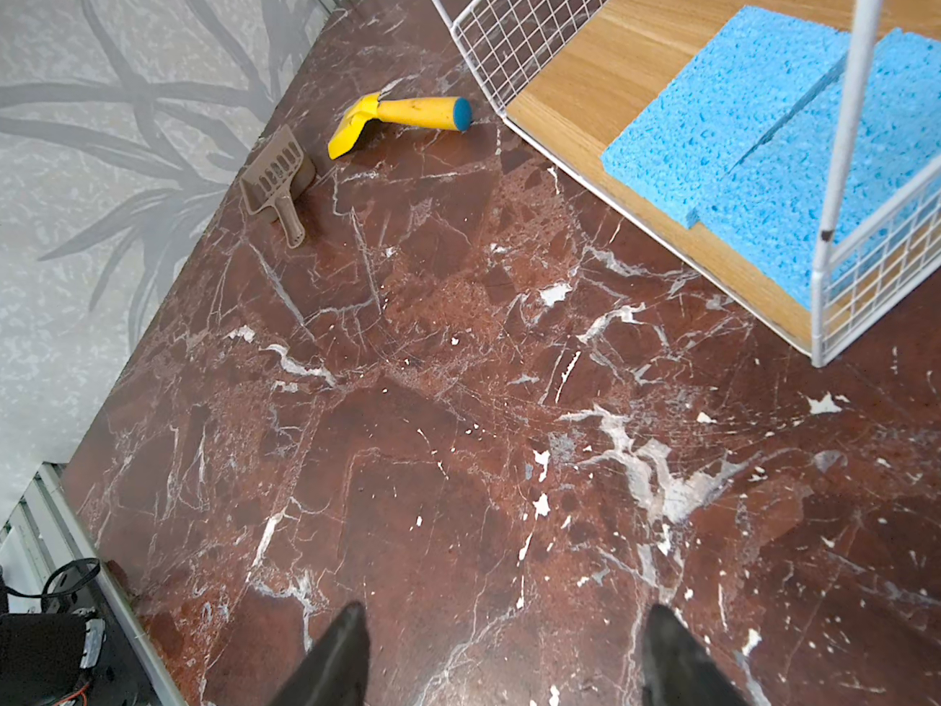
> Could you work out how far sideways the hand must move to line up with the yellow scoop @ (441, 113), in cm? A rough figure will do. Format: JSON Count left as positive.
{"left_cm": 4}
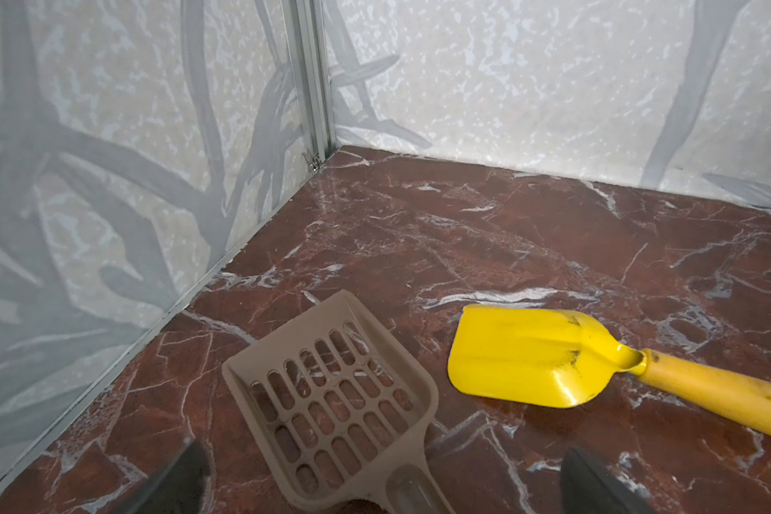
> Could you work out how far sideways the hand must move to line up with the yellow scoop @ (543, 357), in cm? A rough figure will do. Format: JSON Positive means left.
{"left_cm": -9}
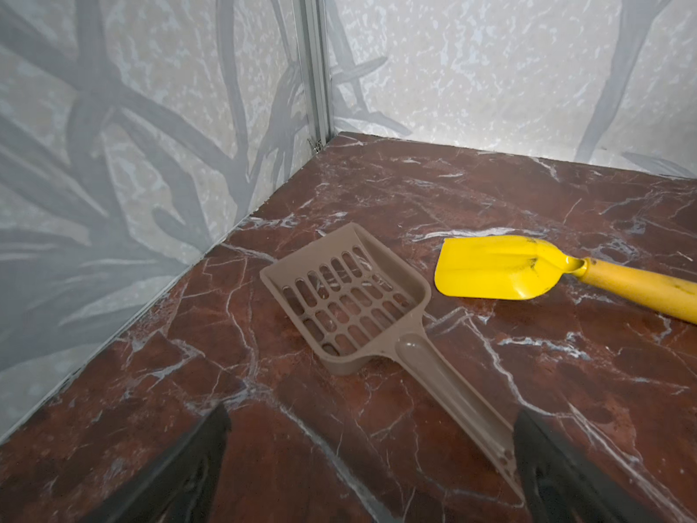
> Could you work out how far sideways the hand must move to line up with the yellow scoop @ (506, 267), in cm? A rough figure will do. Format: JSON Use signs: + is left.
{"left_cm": -10}
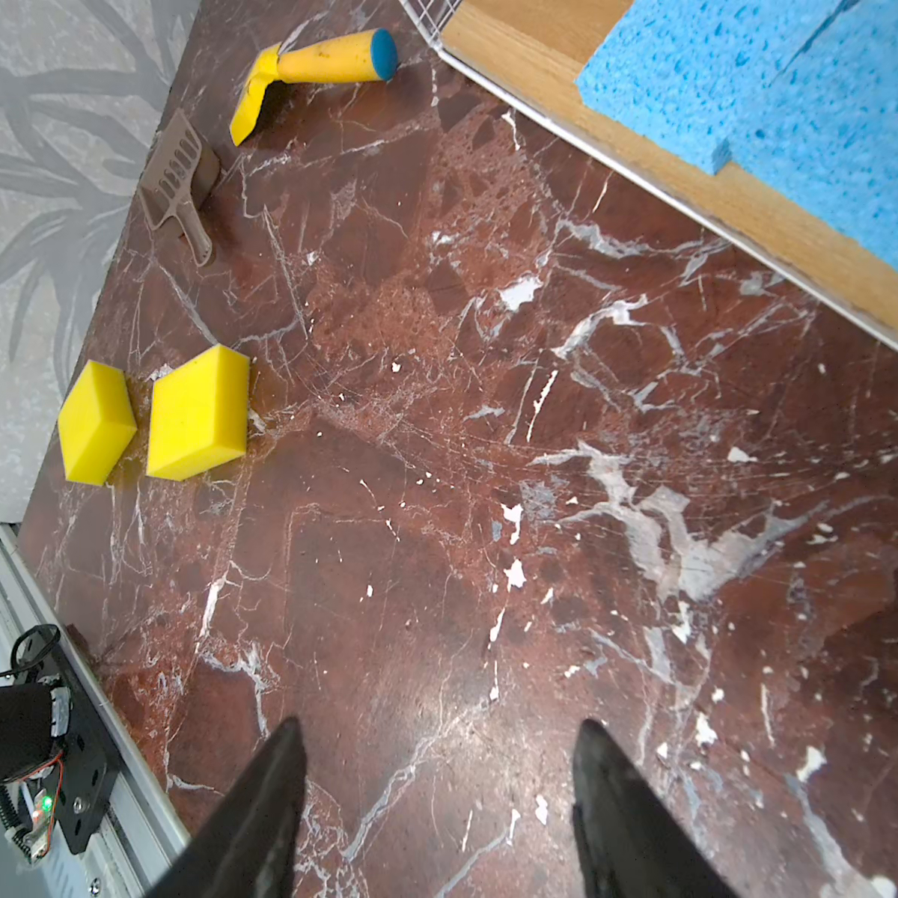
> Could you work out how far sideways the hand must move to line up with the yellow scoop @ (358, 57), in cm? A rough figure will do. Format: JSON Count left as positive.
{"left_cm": 4}
